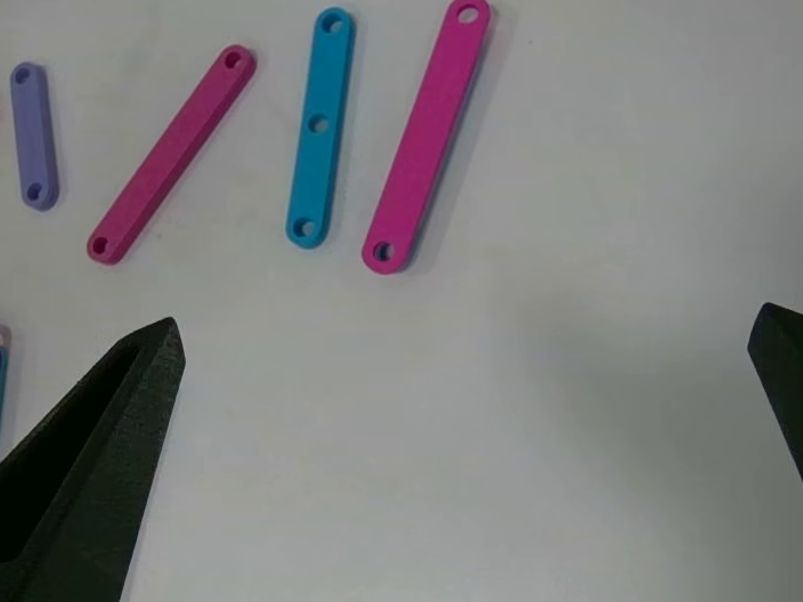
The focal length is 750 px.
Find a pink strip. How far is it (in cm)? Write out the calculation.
Location: (229, 72)
Opposite edges: (96, 260), (247, 49)
Apparent size = √((247 - 96)² + (260 - 49)²) = 259 px
Physical size ≈ 12.7 cm
Distance from the camera = focal length · physical size / apparent size = 750 · 12.7 / 259 = 36.8 cm
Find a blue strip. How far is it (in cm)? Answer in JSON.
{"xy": [310, 203], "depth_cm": 33.7}
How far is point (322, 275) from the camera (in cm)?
33.7
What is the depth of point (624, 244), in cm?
30.1
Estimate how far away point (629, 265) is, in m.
0.300
